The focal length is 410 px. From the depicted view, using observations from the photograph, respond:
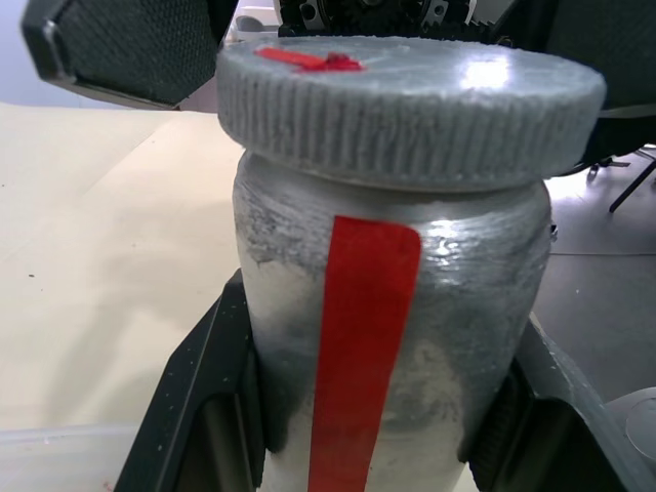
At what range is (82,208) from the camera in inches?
12.41

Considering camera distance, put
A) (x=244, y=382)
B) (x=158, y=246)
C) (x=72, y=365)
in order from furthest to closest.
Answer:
(x=158, y=246), (x=72, y=365), (x=244, y=382)

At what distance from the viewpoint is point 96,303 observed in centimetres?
22.6

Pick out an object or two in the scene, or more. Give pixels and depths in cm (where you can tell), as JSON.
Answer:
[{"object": "lid", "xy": [410, 97]}, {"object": "jar", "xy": [461, 308], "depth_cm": 5.3}]

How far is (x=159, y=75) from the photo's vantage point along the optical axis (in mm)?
65

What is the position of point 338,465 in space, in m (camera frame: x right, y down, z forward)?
(0.002, 0.035, 0.064)

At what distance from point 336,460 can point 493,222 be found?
0.143 feet

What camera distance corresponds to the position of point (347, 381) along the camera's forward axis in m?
0.056

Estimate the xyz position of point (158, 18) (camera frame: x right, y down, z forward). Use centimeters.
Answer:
(-2.5, -3.4, 6.0)

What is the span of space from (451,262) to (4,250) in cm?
31.0

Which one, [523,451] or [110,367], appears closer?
[523,451]

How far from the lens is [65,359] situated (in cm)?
19.4

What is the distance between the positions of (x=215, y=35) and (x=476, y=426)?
85 mm

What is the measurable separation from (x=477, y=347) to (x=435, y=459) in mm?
23

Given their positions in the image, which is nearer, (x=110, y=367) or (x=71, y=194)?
(x=110, y=367)

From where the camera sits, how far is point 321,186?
52 mm

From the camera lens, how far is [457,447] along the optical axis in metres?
0.065

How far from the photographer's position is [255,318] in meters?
0.062
